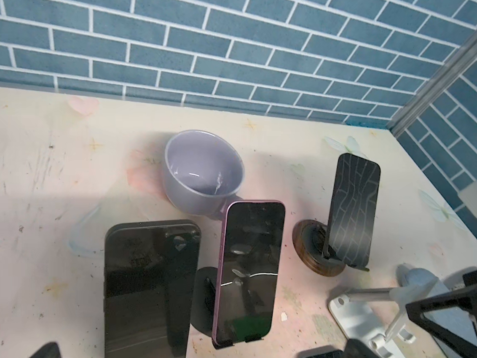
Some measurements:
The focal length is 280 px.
Question: Numbering them 1 and 2 from the right in this photo, which gets number 1, the purple-edged phone seen at (253, 219) or the black phone seen at (152, 250)?
Answer: the purple-edged phone

Question: If someone blew on the black phone seen at (152, 250) from the side facing the middle of the photo, which way would it drift in the image, left or right?
Answer: left

